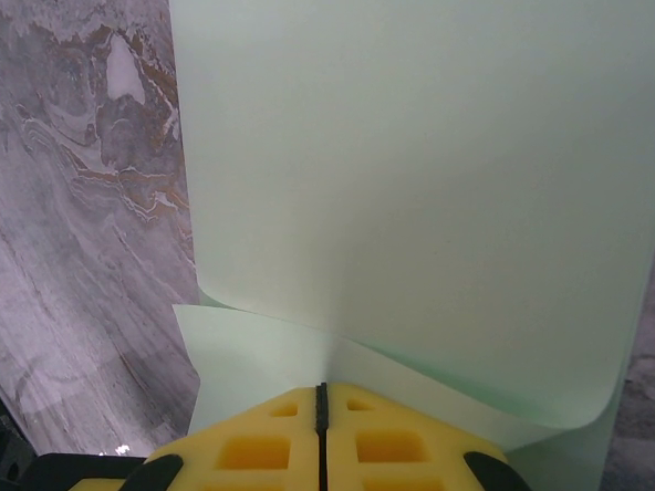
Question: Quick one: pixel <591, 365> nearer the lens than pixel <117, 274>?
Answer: yes

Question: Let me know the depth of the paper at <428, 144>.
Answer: roughly 66 mm

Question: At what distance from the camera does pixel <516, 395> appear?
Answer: roughly 67 mm

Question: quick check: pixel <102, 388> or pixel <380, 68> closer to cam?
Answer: pixel <380, 68>

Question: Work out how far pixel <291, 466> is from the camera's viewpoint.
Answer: roughly 60 mm

